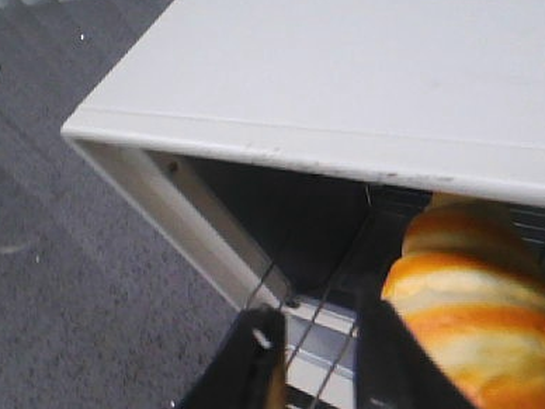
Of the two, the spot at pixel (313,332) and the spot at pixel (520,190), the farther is the spot at pixel (313,332).
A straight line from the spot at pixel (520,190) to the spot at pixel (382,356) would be 8.2 centimeters long.
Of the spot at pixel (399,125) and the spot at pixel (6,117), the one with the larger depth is the spot at pixel (6,117).
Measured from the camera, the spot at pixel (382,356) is 9.2 centimeters away.
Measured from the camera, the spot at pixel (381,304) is 11.3 centimeters away.
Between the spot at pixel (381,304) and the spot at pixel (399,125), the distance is 8.9 centimeters.
